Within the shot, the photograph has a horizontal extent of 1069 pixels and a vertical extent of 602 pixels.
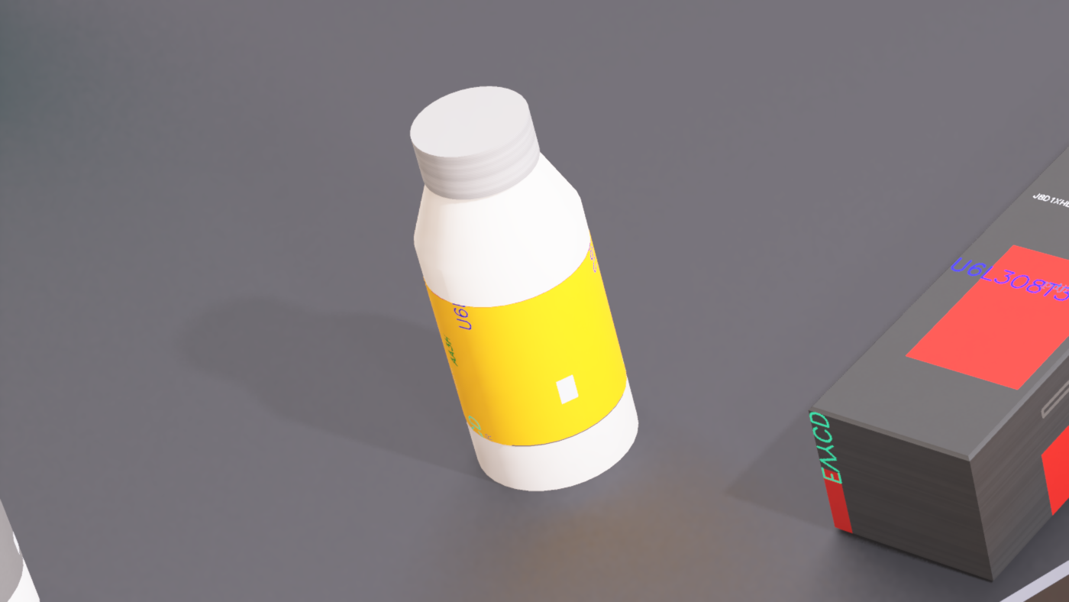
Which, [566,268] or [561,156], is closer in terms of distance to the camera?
[566,268]

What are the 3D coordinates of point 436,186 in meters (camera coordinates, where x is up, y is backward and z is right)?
(0.028, -0.930, -0.024)

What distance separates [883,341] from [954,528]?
53mm

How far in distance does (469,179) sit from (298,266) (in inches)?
6.53

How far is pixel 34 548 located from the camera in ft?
3.28

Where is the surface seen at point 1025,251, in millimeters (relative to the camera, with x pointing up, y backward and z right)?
(12, -943, 123)

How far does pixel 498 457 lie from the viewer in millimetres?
972

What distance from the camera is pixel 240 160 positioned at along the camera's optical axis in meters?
1.13

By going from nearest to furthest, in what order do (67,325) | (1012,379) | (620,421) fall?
(1012,379)
(620,421)
(67,325)

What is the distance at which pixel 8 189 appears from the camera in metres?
1.15

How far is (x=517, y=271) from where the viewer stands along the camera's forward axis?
0.93 metres

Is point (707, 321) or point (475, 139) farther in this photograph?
point (707, 321)

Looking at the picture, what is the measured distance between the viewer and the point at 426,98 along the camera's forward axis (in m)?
1.14

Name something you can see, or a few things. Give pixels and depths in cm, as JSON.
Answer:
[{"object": "bottle", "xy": [518, 296], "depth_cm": 93.6}]

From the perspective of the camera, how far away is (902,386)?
911 millimetres

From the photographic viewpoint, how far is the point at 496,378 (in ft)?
3.12

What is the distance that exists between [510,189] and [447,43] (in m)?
0.24

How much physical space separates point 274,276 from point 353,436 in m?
0.09
